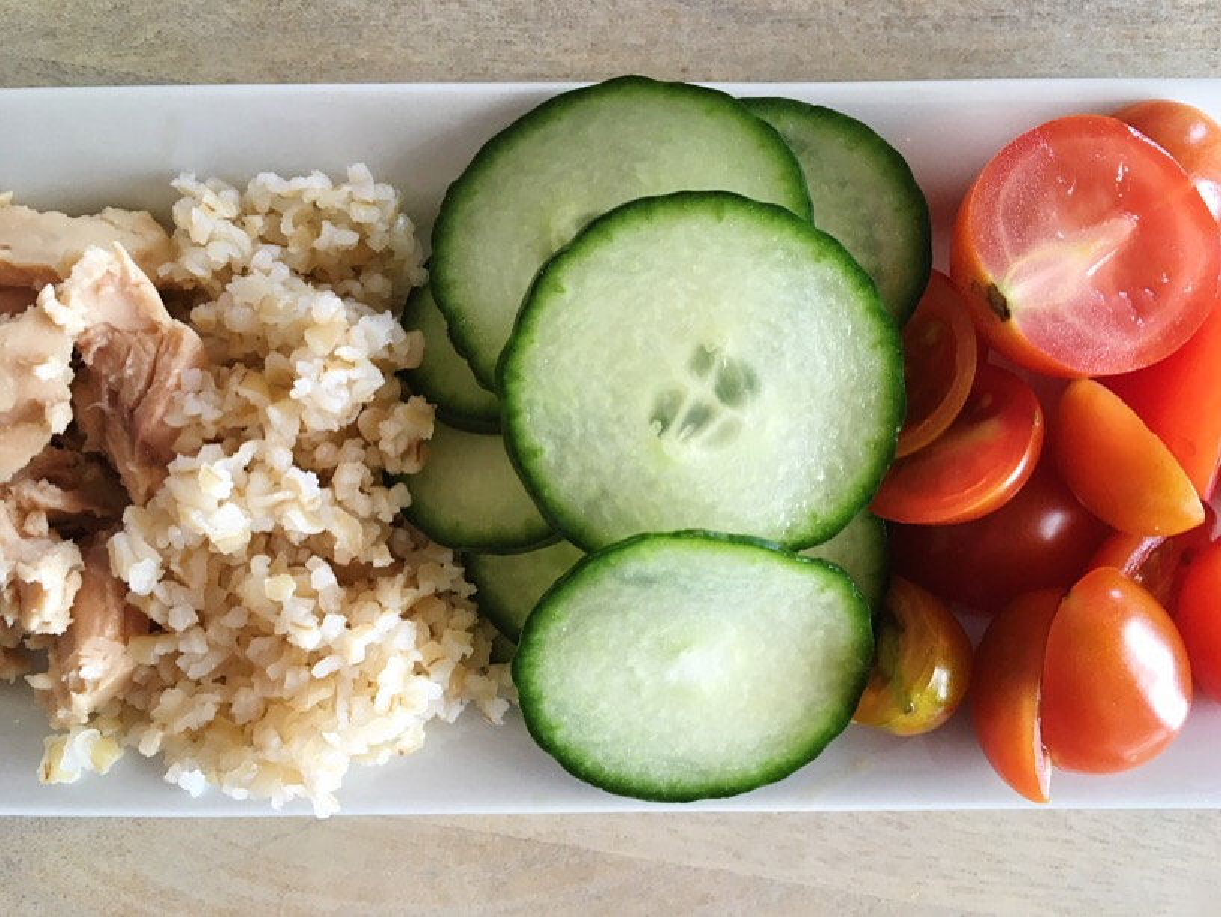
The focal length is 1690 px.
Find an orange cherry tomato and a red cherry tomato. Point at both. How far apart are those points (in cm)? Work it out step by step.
Orange cherry tomato: at (1112, 676), depth: about 20.0 cm
Red cherry tomato: at (1003, 546), depth: about 21.8 cm
Offset in the image plane: about 1.7 cm
Depth offset = 21.8 - 20.0 = 1.8 cm
Straight-line distance = sqrt(offset in the image plane^2 + depth offset^2) = sqrt(1.7^2 + 1.8^2) = 2.5 cm
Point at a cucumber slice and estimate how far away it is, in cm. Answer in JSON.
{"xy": [701, 377], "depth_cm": 19.4}
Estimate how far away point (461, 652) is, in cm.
21.4
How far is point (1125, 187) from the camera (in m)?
0.209
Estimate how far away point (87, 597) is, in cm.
20.8
